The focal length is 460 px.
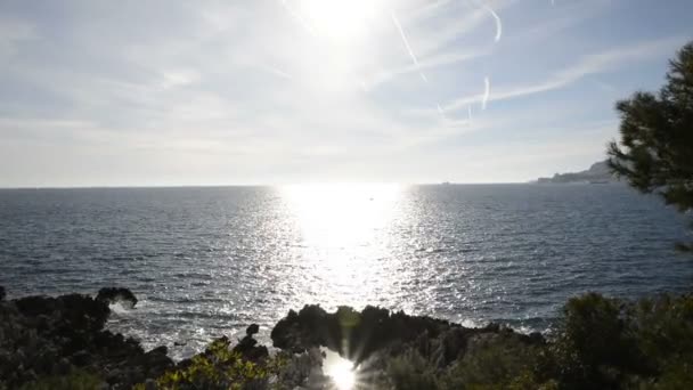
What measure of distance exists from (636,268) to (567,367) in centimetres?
5071

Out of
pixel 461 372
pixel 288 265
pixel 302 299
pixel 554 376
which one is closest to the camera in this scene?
pixel 554 376

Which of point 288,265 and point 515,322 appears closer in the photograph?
point 515,322

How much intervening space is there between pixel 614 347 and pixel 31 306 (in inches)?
1711

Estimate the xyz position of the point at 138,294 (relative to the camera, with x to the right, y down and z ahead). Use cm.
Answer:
(-2231, 1070, 4953)

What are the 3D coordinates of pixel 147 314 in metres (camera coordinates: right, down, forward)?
(-18.65, 11.17, 43.31)

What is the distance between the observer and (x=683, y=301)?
55.8ft

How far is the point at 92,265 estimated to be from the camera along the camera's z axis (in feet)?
208

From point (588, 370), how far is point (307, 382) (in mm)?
12866

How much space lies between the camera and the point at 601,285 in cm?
4950

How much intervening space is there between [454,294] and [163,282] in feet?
112

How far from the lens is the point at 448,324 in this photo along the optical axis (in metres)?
36.0

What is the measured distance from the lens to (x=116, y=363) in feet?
101

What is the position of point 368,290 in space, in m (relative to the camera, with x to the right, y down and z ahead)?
(2.65, 11.34, 55.03)

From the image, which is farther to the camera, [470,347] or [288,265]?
[288,265]

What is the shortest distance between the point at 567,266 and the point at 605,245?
1955cm

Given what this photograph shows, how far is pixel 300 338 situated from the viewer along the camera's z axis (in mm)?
35938

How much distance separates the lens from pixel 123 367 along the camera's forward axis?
29.5m

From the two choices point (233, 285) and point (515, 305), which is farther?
point (233, 285)

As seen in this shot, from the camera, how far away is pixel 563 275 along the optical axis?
182 ft

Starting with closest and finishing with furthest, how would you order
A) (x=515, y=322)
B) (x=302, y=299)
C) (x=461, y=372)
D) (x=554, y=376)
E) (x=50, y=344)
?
(x=554, y=376)
(x=461, y=372)
(x=50, y=344)
(x=515, y=322)
(x=302, y=299)

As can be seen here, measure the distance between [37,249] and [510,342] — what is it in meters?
77.1

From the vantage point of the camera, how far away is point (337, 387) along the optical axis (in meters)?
24.8
